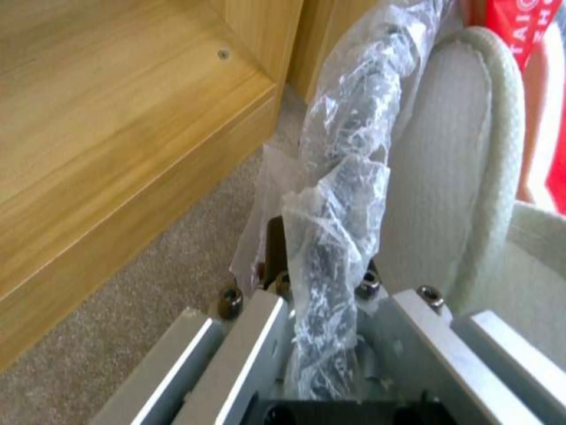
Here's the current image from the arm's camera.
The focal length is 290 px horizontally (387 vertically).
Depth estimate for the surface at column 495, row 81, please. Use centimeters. 12.9 cm.
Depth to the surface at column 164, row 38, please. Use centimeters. 36.0 cm.
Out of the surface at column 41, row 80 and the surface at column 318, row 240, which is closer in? The surface at column 318, row 240.
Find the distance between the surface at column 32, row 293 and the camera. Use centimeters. 24.6 cm.
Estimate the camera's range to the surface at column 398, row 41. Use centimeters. 12.2 cm.
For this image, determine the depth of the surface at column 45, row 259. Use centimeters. 24.1 cm.
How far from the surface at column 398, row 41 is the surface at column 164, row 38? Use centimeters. 33.0 cm.
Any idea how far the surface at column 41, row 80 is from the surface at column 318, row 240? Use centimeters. 35.5 cm.
